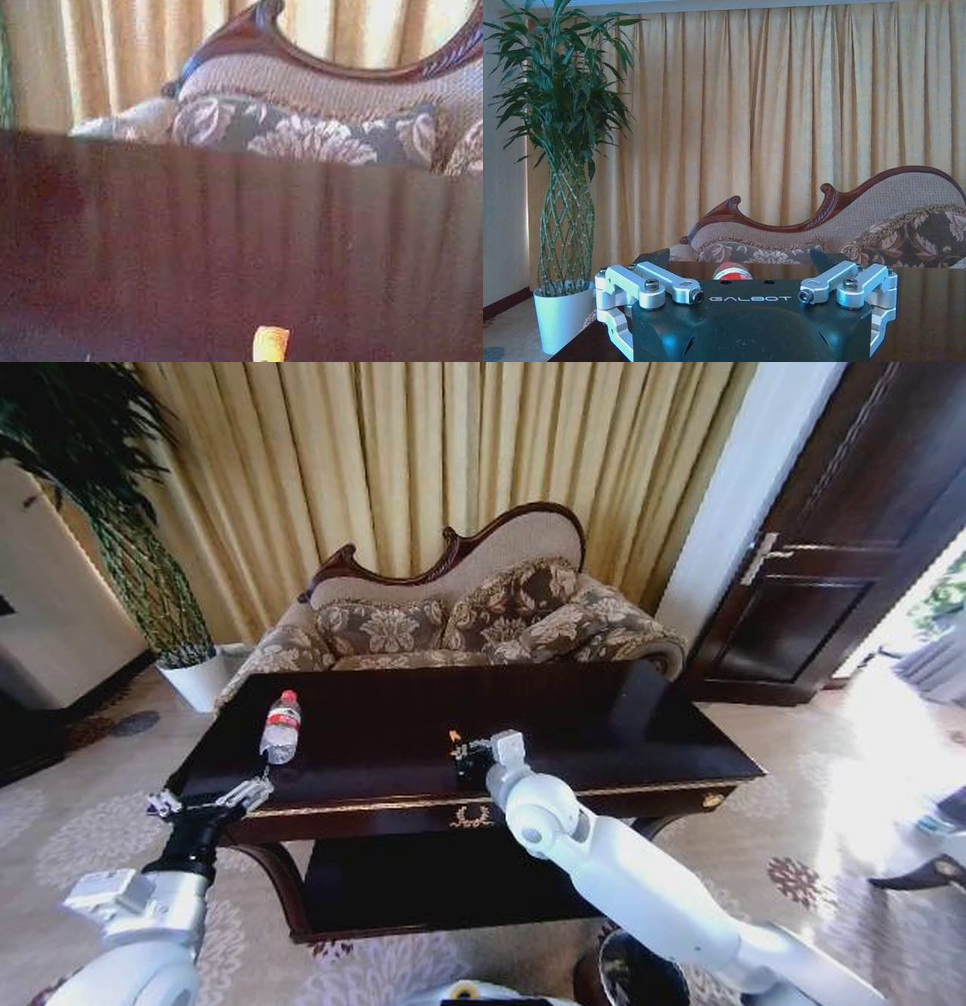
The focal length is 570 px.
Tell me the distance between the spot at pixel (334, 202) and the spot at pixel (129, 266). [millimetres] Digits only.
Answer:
162
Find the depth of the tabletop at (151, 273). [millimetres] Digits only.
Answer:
323
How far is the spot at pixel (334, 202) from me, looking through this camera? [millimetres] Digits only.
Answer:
418
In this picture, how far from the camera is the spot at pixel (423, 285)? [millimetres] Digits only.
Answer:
307
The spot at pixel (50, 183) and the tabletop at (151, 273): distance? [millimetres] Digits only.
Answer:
179
